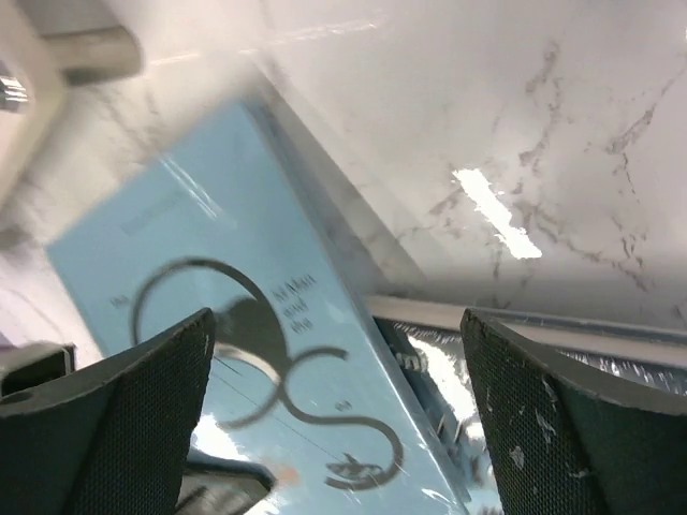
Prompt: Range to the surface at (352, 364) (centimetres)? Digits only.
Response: 18.7

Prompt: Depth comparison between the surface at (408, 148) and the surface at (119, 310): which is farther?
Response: surface at (119, 310)

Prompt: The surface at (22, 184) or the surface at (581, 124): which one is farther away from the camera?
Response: surface at (22, 184)

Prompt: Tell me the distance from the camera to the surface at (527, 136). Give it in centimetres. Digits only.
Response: 14.7

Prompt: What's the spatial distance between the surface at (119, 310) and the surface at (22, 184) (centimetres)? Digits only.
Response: 25.1

